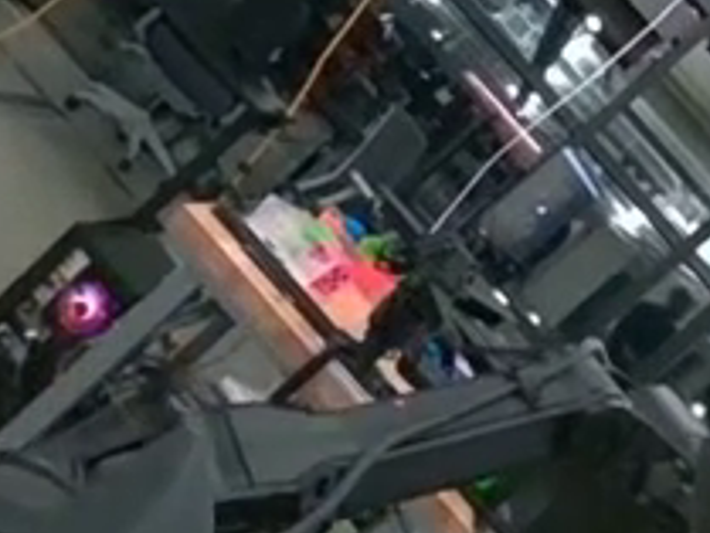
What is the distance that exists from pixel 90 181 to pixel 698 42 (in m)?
2.553

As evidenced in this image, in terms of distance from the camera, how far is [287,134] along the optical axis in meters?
4.354

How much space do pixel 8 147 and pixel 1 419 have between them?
181.3 centimetres

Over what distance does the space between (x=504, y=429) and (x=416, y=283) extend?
1.559 meters

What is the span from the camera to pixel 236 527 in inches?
18.93

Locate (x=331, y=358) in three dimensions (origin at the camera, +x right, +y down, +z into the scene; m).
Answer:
(-0.041, 0.159, 1.900)

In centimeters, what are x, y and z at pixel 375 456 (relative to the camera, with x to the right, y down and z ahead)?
(0.9, 8.9, 51.4)

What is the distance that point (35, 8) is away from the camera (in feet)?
15.887

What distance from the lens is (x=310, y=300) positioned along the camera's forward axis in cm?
208.0

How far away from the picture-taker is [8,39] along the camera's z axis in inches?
189.71

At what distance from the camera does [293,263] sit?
2220 millimetres

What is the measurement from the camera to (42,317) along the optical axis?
2538 mm

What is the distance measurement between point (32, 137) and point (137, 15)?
0.705 m

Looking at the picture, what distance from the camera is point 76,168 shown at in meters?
4.535

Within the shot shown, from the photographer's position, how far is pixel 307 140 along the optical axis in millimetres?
4331

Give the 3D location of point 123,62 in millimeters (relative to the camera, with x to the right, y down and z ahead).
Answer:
(-1003, -882, 4822)
